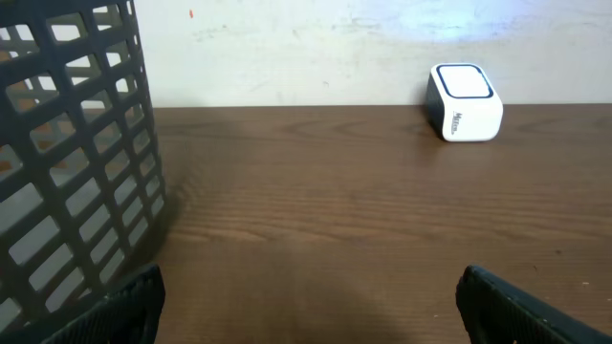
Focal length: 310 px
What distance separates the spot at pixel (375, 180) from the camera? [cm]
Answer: 40.4 cm
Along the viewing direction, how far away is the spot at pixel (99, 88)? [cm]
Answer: 19.8 cm
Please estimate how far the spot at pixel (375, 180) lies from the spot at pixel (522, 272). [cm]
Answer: 18.3 cm
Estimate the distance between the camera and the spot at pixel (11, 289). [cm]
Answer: 15.5 cm
